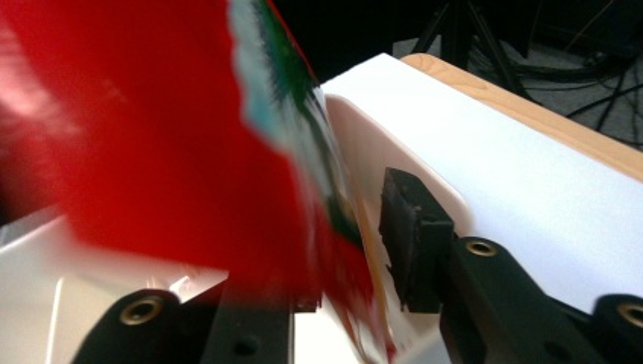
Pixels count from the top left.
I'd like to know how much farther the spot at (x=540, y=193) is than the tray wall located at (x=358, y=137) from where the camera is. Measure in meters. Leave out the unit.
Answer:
0.033
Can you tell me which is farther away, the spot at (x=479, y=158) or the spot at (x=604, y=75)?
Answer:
spot at (x=604, y=75)
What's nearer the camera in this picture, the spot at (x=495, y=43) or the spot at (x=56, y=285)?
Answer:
spot at (x=56, y=285)
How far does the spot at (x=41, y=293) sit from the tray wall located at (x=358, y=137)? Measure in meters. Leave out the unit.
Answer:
0.210
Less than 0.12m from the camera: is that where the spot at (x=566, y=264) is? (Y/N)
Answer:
N.
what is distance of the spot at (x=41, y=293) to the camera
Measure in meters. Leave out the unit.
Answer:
0.194
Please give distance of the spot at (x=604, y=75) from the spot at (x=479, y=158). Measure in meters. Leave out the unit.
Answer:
1.310
